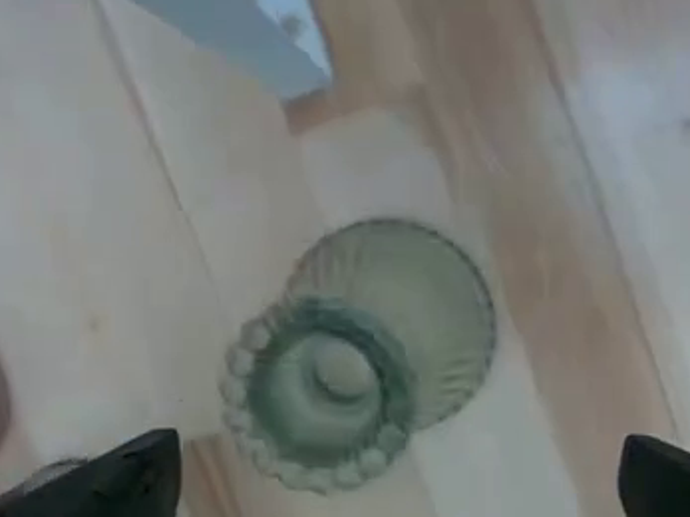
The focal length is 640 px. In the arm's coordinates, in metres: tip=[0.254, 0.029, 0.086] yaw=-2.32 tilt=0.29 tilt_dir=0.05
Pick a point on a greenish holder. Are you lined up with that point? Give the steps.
Greenish holder: at (352, 356)
Spot straight below the gripper: (417, 426)
Error right in the picture ≈ -0.014 m
Error up in the picture ≈ 0.013 m
Picture right, in the arm's axes = (cos(yaw), sin(yaw)) = (cos(-2.32), sin(-2.32)) = (-0.681, -0.732)
Picture up, in the arm's axes = (-sin(yaw), cos(yaw)) = (0.732, -0.681)
Move = error right × picture right + error up × picture up = -0.014 × (-0.681, -0.732) + 0.013 × (0.732, -0.681) = (0.019, 0.001) m
Goal = tip + move = (0.254, 0.029) + (0.019, 0.001) = (0.273, 0.030) m
Length of the move = √(0.019² + 0.001²) = 0.019 m
Lined up (within 0.02 m)? 0.019 < 0.02, so yes
